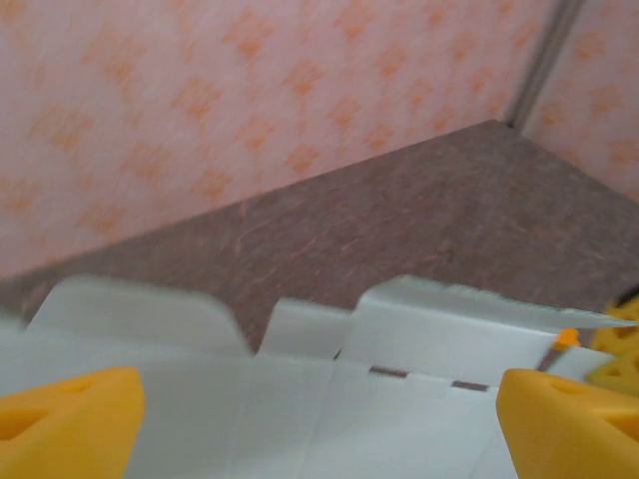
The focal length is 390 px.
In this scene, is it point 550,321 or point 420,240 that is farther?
point 420,240

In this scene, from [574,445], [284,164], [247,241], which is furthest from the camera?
[284,164]

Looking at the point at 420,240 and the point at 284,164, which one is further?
the point at 284,164

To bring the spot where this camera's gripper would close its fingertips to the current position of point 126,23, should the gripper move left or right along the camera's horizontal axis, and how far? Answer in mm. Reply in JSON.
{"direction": "left", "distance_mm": 182}

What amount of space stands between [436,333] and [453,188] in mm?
489

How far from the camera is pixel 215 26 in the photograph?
41.5 cm

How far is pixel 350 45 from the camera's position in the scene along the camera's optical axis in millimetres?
515

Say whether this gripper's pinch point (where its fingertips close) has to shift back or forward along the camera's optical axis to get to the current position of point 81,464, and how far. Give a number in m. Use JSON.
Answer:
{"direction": "back", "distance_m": 0.022}

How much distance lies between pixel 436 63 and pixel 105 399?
26.04 inches

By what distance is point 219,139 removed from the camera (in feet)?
1.656

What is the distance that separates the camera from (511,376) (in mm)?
87

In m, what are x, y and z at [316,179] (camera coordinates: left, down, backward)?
(-0.002, -0.097, -0.624)

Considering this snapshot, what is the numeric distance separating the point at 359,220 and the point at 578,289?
0.293 metres

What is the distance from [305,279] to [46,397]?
0.412m

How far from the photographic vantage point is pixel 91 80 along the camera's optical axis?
389 mm

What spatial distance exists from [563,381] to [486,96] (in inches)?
30.09

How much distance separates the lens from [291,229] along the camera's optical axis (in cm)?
54.3

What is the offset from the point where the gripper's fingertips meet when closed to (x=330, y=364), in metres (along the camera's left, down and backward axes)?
(-0.006, 0.024, -0.090)

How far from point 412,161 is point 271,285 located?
0.350 metres

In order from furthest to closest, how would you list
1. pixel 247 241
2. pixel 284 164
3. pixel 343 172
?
1. pixel 343 172
2. pixel 284 164
3. pixel 247 241

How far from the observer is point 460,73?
654 mm

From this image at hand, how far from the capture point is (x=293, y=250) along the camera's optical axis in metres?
0.516

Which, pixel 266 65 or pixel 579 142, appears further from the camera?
pixel 579 142

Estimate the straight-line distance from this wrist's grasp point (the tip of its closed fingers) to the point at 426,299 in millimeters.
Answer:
97

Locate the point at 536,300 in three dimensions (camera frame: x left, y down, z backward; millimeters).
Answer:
(-272, 74, -477)

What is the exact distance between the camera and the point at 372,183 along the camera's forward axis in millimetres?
624

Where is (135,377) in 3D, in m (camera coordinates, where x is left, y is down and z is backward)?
(0.042, 0.032, -0.091)
